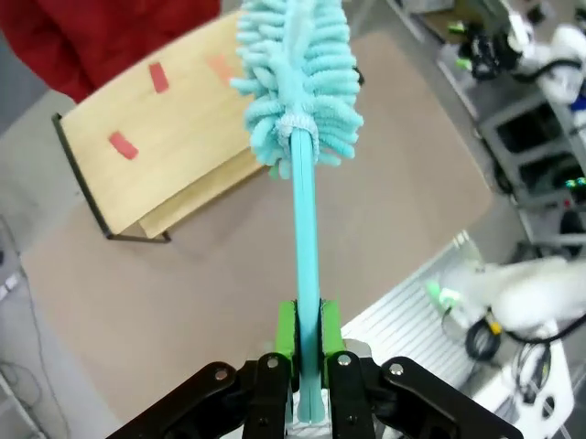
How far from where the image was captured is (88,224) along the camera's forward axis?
0.688 metres

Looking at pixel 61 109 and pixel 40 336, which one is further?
pixel 61 109

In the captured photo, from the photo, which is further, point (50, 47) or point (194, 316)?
point (194, 316)

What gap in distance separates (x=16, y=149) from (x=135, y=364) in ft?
5.625

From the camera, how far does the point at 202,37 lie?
41.3 centimetres

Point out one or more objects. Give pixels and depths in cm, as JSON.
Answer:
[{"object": "teal fluffy duster", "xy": [298, 82], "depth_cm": 14.5}]

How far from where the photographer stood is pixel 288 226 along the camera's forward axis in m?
0.766

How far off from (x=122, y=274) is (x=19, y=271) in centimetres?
138.3

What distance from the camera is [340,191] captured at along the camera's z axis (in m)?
0.790

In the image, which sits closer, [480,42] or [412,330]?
[480,42]

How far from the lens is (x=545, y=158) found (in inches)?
64.53

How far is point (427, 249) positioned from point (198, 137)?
2.113 feet

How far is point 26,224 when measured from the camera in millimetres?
1442

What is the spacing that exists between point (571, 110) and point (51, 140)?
2803 mm

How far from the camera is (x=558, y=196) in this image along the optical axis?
4.916ft

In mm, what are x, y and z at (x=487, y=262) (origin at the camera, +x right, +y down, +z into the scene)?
(1196, 229, 1869)

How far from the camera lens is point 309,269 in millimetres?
136

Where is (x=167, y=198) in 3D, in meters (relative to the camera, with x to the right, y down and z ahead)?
(-0.166, -0.034, 0.398)
